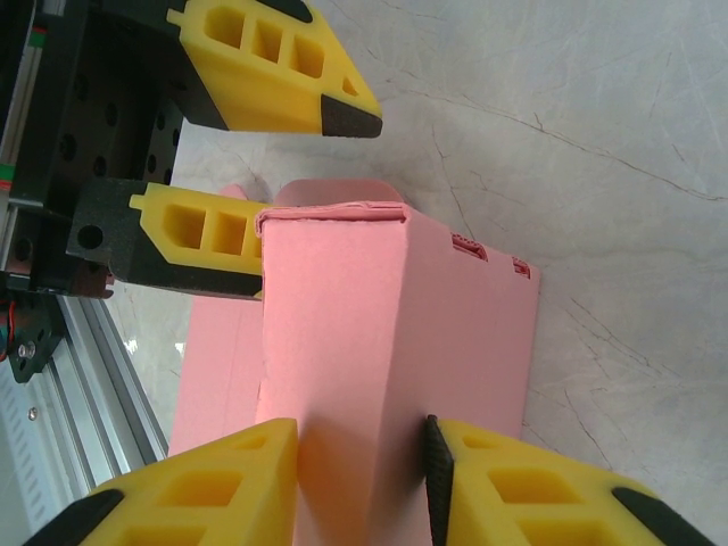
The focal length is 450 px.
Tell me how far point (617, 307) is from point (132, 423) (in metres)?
0.29

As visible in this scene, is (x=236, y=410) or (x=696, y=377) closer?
(x=696, y=377)

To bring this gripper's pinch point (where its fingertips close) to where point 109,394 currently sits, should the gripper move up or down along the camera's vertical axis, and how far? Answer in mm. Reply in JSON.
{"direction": "down", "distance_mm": 48}

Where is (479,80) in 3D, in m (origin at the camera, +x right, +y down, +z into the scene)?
(0.050, -0.080, 0.183)

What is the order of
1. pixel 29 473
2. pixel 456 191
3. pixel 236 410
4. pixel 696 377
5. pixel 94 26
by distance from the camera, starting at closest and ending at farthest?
pixel 94 26, pixel 696 377, pixel 456 191, pixel 236 410, pixel 29 473

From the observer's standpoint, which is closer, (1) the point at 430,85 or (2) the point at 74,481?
(1) the point at 430,85

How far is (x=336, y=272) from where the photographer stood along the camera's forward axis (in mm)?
89

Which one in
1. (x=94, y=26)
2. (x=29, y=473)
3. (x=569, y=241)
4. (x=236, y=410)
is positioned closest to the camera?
(x=94, y=26)

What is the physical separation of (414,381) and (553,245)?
3.91 inches

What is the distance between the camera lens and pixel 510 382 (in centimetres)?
14.3

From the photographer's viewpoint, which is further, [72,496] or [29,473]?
[29,473]

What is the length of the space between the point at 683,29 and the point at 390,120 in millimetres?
109

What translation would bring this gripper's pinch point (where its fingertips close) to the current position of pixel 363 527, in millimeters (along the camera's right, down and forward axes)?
(-1, 11, -12)

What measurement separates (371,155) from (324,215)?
0.12 metres

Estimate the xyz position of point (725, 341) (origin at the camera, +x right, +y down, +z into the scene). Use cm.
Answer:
(10.9, 2.0, 13.2)

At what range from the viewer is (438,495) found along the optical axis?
80 mm

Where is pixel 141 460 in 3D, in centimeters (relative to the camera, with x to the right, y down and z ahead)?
(-13.8, 11.8, 28.2)

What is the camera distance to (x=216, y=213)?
117 millimetres

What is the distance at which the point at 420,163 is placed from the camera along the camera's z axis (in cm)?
19.3

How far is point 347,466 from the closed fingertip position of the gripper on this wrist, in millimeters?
11

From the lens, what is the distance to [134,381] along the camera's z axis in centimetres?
28.7

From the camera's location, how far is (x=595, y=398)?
0.487 ft

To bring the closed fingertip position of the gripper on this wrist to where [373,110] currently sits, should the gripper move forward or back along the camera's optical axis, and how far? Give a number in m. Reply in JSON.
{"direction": "forward", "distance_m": 0.044}

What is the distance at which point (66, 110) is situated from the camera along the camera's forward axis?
4.28 inches

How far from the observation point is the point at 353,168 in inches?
8.36

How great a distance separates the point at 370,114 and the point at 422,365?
83mm

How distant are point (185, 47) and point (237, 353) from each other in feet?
0.51
